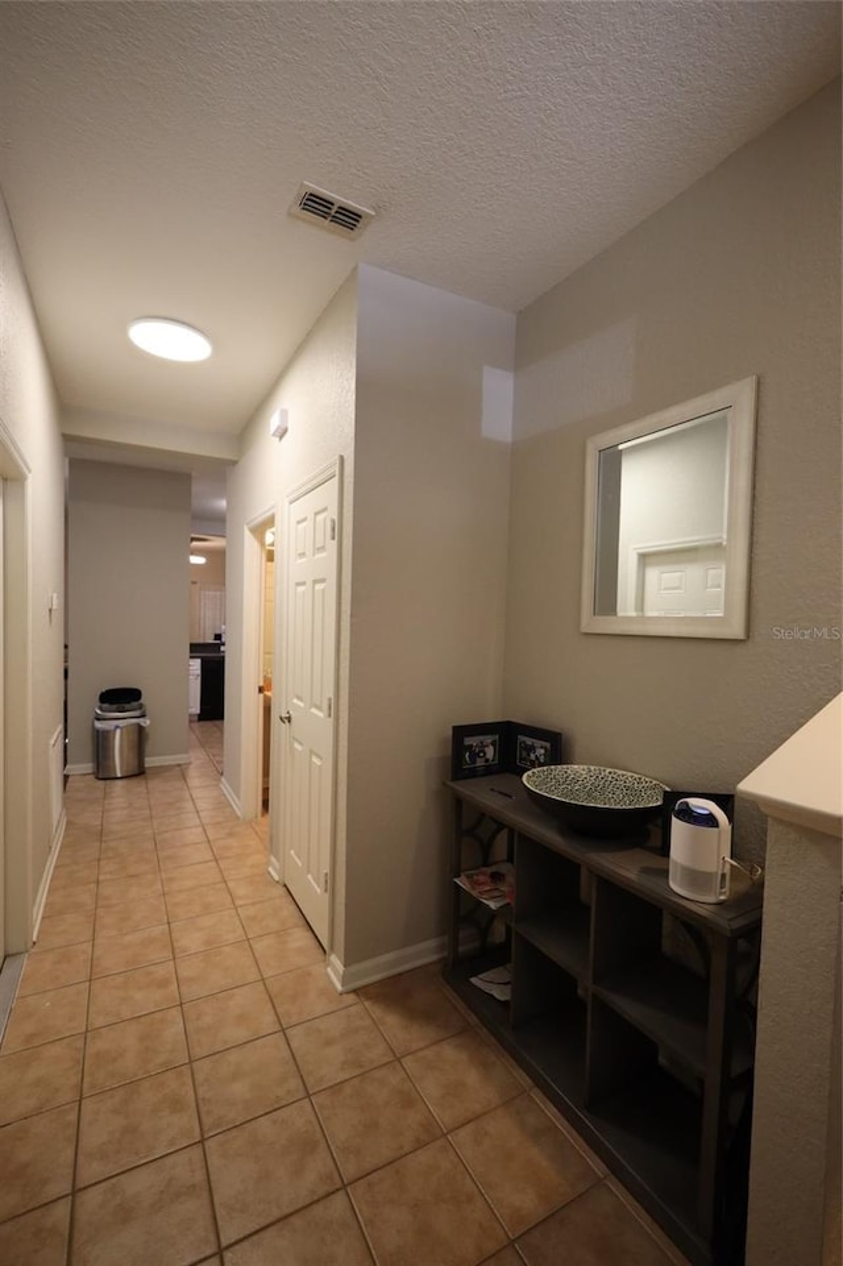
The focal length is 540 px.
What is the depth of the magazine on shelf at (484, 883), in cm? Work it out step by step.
Endpoints: (455, 882), (514, 882)
Real size ~ 23.0 cm
Apparent size = 514 - 455 = 59 px
Depth = focal length * real size / apparent size = 540 * 23.0 / 59 = 210.5 cm
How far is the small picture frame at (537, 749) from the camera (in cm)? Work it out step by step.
Endpoints: (522, 723), (522, 774)
Real size ~ 20.2 cm
Apparent size = 774 - 723 = 51 px
Depth = focal length * real size / apparent size = 540 * 20.2 / 51 = 213.9 cm
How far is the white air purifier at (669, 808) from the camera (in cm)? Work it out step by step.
Endpoints: (661, 819), (733, 819)
Real size ~ 19.4 cm
Apparent size = 733 - 661 = 72 px
Depth = focal length * real size / apparent size = 540 * 19.4 / 72 = 145.5 cm
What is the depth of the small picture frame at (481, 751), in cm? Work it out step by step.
Endpoints: (477, 723), (477, 778)
Real size ~ 22.1 cm
Apparent size = 778 - 723 = 55 px
Depth = focal length * real size / apparent size = 540 * 22.1 / 55 = 217.0 cm
